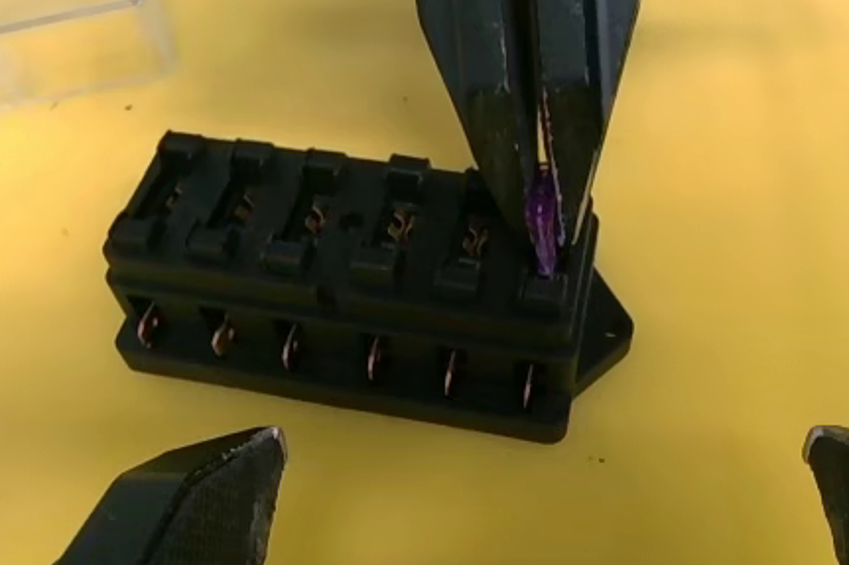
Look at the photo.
How long is the black fuse box please? Roughly is fine.
=> 0.10 m.
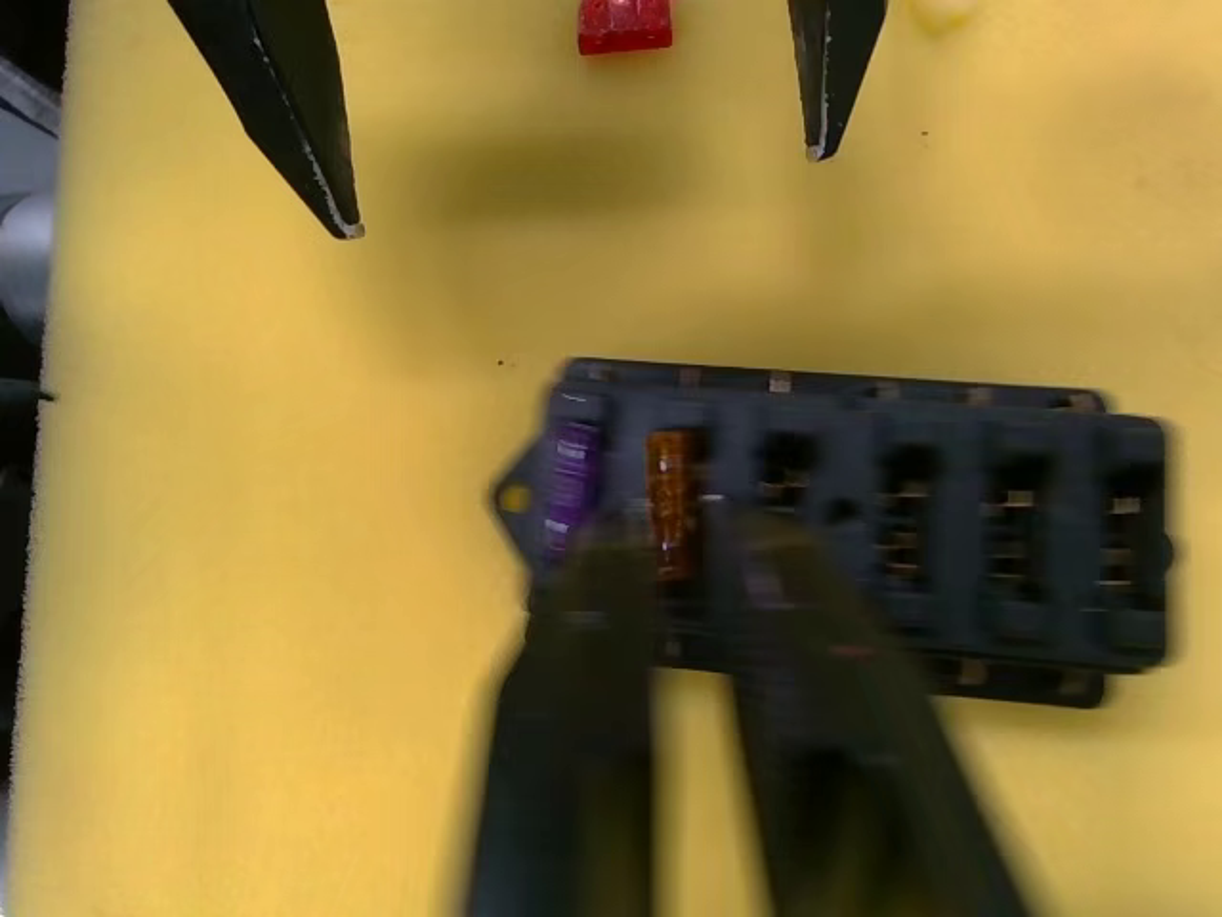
How long is the purple fuse seen at 575,444 please? Roughly is fine.
=> 0.02 m.
